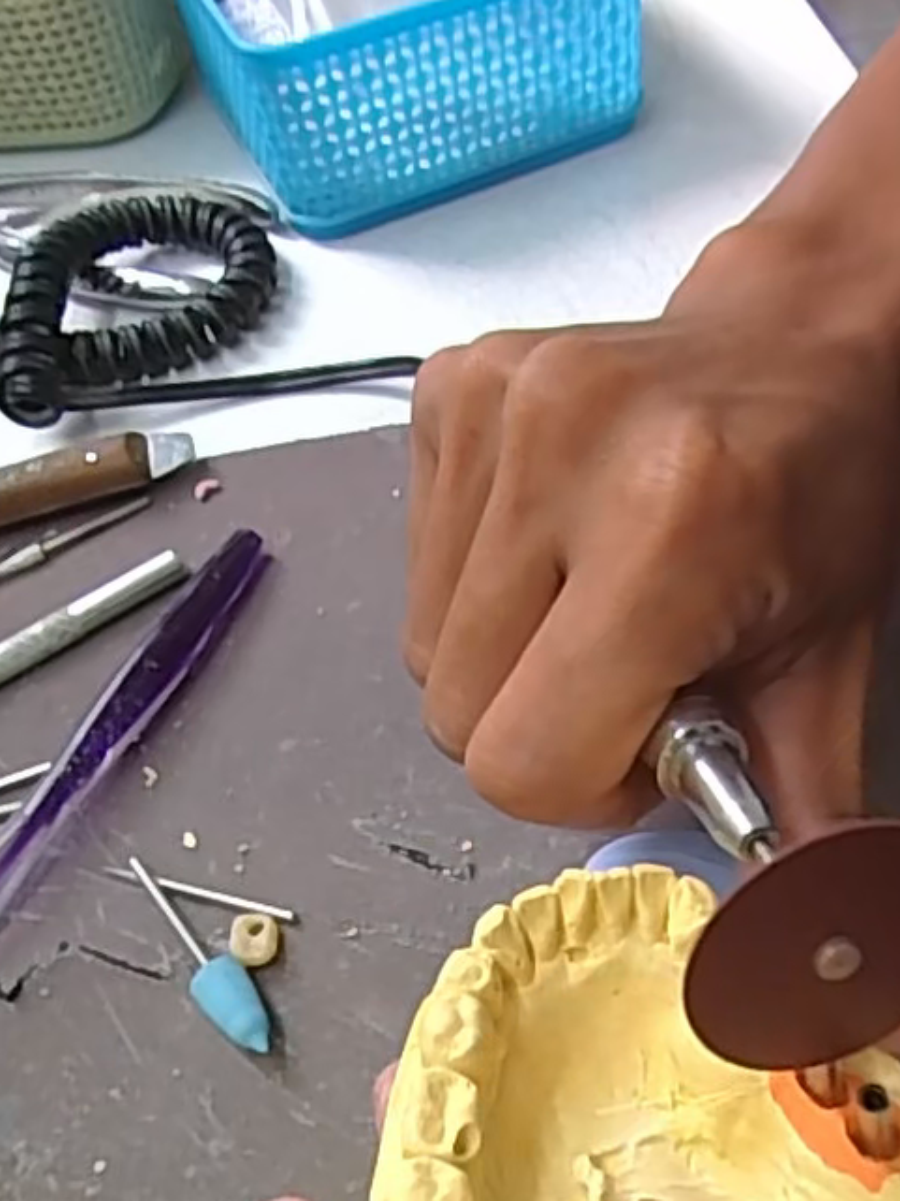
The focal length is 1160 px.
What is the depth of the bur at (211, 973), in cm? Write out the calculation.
Endpoints: (128, 860), (272, 1041)
Actual span ≈ 4.4 cm
Apparent span = √((272 − 128)² + (1041 − 860)²) = 231 px
Distance = focal length × actual span ÷ apparent span = 1160 × 4.4 ÷ 231 = 22.1 cm
